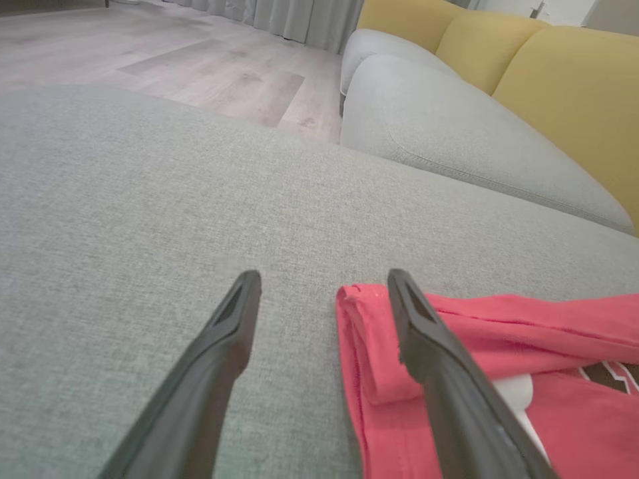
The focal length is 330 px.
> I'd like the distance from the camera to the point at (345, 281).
7.4 inches
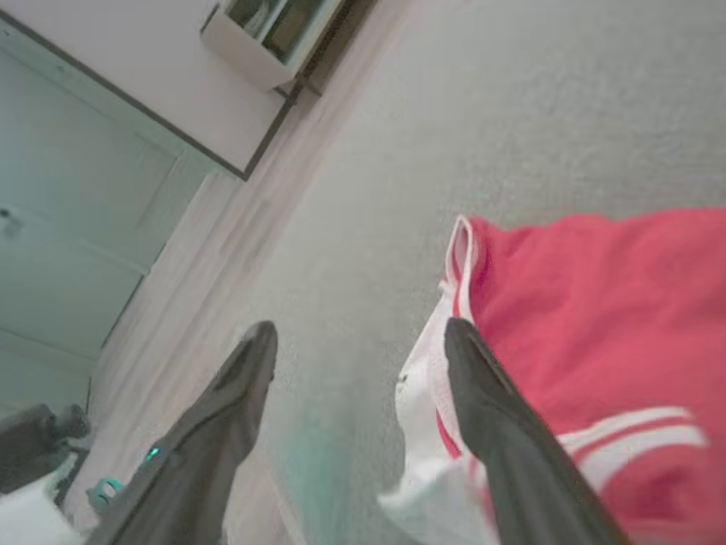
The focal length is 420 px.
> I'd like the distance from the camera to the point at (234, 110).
81.4 inches
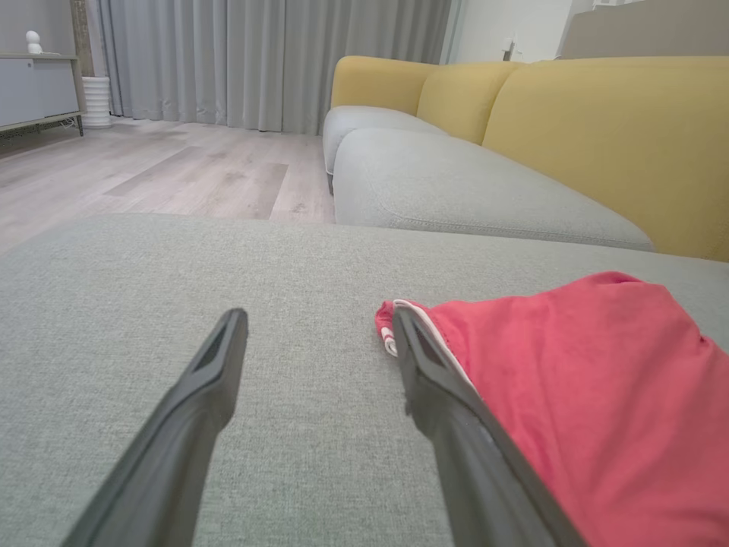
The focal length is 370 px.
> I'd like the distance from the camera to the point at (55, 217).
46.7 inches
